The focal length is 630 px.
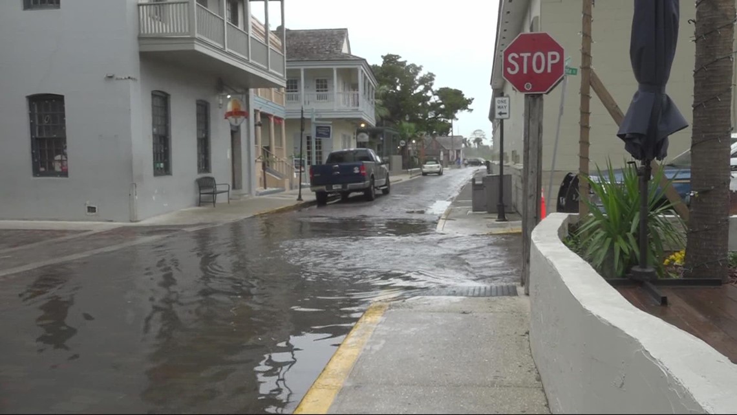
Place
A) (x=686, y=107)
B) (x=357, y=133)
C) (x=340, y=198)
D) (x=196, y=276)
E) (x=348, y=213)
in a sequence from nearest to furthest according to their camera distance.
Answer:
(x=196, y=276)
(x=686, y=107)
(x=348, y=213)
(x=340, y=198)
(x=357, y=133)

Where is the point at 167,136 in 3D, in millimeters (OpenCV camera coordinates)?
(-5390, -1903, 16938)

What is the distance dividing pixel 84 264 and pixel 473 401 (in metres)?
7.34

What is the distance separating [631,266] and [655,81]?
162 centimetres

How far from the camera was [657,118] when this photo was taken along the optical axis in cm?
521

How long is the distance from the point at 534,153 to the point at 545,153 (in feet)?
22.1

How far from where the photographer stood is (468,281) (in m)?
7.93

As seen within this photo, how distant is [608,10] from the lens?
42.2 feet

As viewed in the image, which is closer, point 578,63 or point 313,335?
point 313,335

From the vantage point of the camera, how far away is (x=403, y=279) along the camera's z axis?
812 cm

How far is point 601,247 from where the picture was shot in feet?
18.4

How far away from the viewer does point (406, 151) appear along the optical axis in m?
64.3

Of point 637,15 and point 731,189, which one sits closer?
point 637,15

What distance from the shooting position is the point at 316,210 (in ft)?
61.8

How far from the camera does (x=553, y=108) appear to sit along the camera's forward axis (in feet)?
43.2

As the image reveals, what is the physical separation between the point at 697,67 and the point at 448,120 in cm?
6913

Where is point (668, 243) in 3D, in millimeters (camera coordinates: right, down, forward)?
(3009, 364, 6355)

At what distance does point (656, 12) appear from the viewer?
5.09m

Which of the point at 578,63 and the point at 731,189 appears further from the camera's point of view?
the point at 578,63

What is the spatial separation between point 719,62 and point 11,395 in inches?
237

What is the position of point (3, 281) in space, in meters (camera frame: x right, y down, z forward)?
(-4.68, 0.95, 8.12)

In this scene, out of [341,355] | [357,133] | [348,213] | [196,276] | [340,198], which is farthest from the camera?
[357,133]

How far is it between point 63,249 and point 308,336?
705 cm
